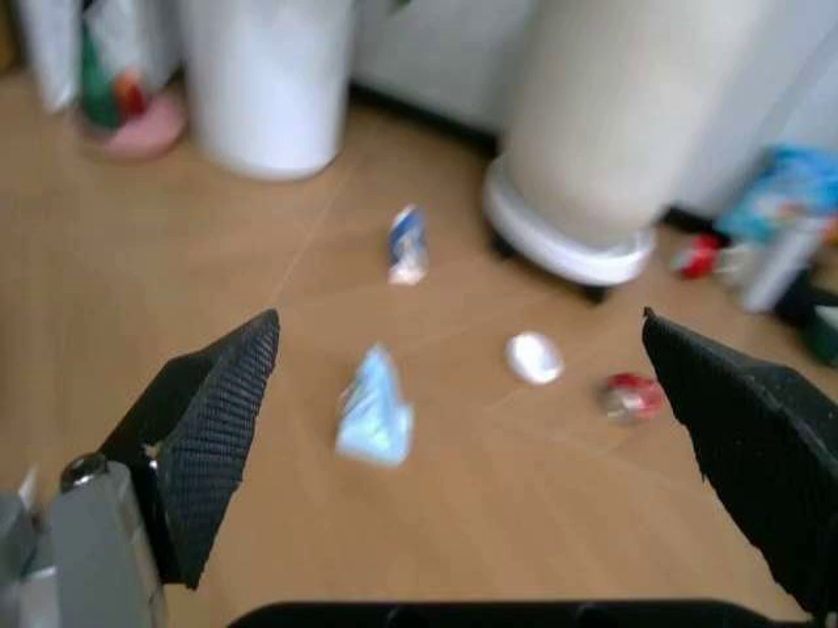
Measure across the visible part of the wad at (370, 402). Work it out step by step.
Real size ≈ 10.8 cm
Opposite edges: (343, 398), (413, 410)
Apparent size = √((413 − 343)² + (410 − 398)²) = 71 px
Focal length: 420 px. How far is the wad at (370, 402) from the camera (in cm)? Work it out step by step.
Depth = focal length × real size / apparent size = 420 × 10.8 / 71 = 63.9 cm
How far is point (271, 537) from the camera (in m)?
0.498
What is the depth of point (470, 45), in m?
1.236
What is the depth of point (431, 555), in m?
0.530
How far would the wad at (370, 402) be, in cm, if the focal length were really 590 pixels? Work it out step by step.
Depth = focal length × real size / apparent size = 590 × 10.8 / 71 = 89.7 cm
